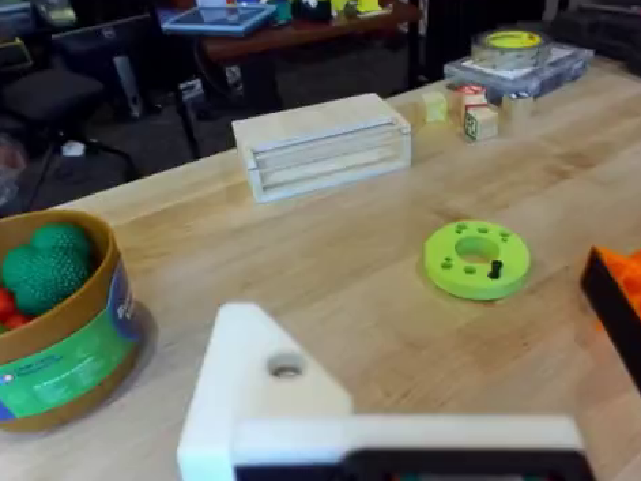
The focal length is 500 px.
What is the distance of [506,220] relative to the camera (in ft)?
1.553

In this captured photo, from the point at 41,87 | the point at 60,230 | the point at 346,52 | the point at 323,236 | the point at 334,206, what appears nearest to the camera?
the point at 60,230

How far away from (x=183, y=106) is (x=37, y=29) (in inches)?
86.50

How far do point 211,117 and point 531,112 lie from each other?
256.2 centimetres

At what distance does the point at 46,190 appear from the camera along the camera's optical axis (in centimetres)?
252.5

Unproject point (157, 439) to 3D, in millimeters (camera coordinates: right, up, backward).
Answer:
(-107, -130, -332)

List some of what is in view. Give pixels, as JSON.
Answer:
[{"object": "bucket", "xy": [23, 320]}, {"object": "bare cream-white holder", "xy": [261, 389]}]

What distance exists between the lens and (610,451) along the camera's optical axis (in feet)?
0.938

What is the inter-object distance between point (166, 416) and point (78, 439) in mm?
58

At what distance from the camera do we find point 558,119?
2.073 feet

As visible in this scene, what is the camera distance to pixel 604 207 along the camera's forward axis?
18.59 inches

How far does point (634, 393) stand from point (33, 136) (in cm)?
314.4

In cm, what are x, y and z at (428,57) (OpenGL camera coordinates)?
(59.8, 101.0, -271.7)

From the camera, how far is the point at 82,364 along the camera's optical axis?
0.326 metres

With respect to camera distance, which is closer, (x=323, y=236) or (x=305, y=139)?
(x=323, y=236)

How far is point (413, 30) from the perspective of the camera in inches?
105.43

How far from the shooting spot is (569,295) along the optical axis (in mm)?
388

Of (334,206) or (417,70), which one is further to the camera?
(417,70)
